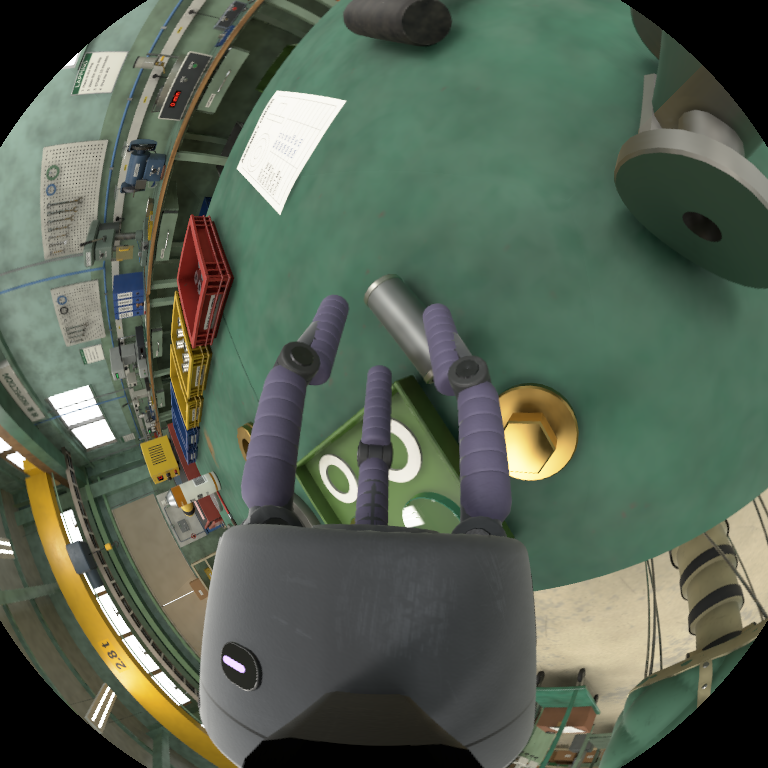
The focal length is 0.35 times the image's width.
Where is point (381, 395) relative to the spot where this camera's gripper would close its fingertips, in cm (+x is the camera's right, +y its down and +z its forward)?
(-0.1, 2.3, 0.8)

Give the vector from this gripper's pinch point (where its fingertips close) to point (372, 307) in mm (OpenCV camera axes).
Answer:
(-7, -32, 41)

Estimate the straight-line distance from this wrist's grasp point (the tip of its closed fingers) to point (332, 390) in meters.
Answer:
0.135

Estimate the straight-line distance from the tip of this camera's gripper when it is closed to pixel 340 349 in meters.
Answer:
0.112

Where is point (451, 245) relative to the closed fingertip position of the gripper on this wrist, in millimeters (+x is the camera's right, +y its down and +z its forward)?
(43, -70, 24)

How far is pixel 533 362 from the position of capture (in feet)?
0.462

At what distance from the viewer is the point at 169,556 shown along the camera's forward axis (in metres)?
3.669

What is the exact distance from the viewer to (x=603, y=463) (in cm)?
12.2

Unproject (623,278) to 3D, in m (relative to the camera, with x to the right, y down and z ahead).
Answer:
(0.127, -0.056, 0.097)

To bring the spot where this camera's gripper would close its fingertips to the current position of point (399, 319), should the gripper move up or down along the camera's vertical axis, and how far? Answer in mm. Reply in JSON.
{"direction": "up", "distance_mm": 21}

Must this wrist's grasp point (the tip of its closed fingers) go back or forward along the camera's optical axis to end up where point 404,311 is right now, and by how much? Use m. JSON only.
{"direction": "forward", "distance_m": 0.027}

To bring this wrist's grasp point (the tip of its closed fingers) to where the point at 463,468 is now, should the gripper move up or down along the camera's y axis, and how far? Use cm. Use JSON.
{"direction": "down", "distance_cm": 4.0}

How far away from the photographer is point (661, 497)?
0.096 meters

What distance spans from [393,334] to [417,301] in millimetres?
25

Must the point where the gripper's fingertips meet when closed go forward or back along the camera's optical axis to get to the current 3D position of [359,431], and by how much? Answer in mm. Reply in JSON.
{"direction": "forward", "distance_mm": 108}

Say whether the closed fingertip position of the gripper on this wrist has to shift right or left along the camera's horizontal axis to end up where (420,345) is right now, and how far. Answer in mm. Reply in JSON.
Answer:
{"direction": "right", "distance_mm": 21}

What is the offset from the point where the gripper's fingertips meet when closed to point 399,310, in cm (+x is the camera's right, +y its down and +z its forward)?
(1.0, -2.6, 2.8)

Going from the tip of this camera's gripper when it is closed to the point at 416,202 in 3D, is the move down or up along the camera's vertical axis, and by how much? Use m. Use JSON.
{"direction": "up", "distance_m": 0.108}

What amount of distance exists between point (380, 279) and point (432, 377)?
0.069m

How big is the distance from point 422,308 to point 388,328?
0.024m
